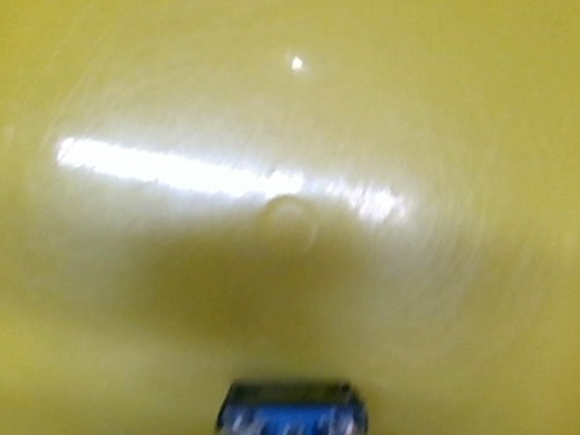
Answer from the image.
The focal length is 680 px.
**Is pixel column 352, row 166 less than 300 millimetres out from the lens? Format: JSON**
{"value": true}

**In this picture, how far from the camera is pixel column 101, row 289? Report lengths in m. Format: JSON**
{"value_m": 0.177}

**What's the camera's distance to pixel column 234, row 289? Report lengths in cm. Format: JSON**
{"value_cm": 17.9}

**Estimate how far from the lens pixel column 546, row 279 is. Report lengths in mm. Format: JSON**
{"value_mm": 184}

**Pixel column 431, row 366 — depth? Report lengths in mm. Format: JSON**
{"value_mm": 182}

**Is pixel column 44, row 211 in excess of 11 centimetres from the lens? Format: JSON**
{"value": true}

